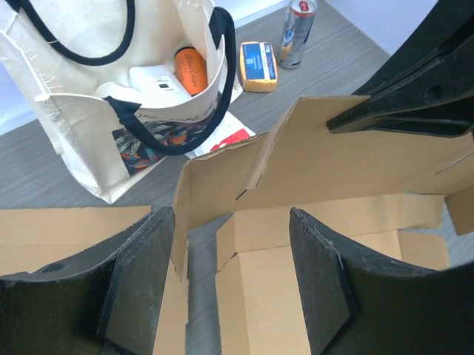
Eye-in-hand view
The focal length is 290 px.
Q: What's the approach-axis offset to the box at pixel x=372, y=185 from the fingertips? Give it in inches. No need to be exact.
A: 6
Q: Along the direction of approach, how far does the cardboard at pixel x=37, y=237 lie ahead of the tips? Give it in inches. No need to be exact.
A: 6
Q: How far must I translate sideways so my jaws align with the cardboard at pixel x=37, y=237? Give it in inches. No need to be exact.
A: 12 to the left
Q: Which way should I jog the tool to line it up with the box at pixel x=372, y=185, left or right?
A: right
